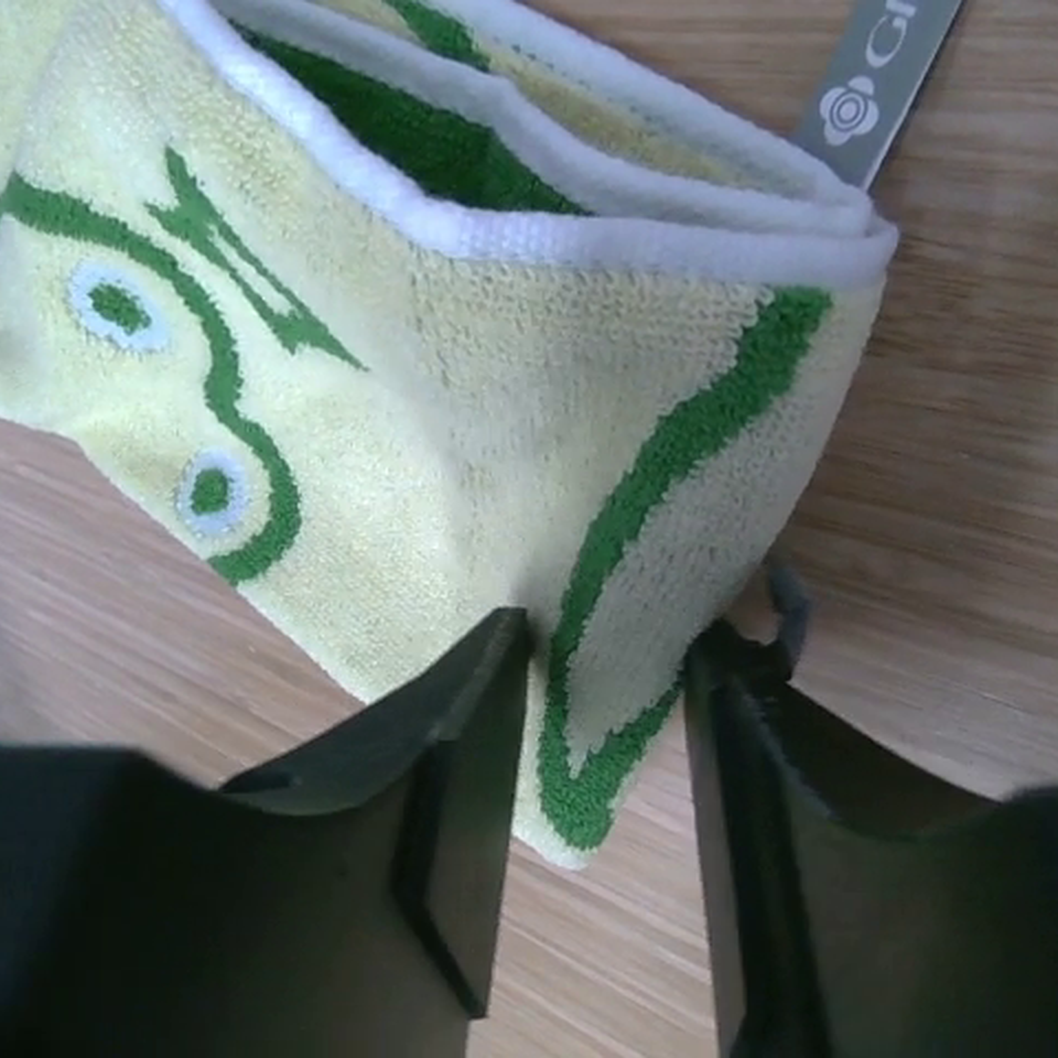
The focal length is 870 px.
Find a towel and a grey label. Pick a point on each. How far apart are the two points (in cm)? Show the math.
Towel: pixel (441, 318), depth ≈ 11.4 cm
Grey label: pixel (891, 42), depth ≈ 9.9 cm
Difference in the image plane ≈ 6.2 cm
Depth difference = 11.4 - 9.9 = 1.5 cm
Distance = √(difference in the image plane² + depth difference²) = √(6.2² + 1.5²) = 6.4 cm
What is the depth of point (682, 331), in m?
0.101
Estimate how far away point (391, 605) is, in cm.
16.8
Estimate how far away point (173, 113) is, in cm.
12.5
